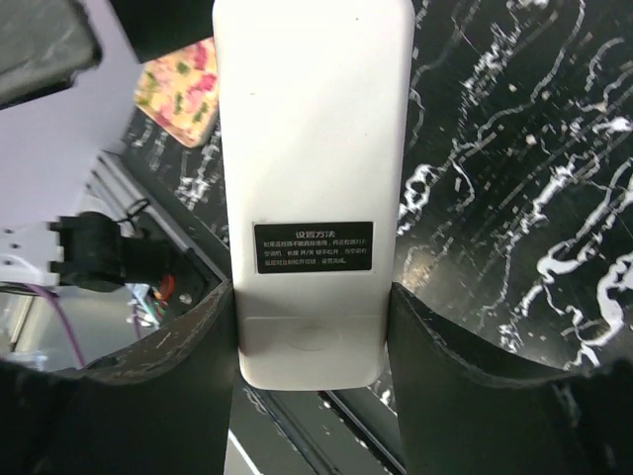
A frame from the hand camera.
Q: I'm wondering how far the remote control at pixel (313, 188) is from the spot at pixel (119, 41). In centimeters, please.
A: 68.3 centimeters
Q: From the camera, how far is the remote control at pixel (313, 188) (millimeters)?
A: 114 millimeters
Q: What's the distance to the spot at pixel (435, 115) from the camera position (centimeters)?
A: 35.4 centimeters
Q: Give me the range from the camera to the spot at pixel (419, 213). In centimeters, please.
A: 35.3 centimeters
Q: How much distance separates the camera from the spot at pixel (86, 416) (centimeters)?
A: 5.0 centimeters
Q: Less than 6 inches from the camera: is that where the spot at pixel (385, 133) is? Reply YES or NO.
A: YES
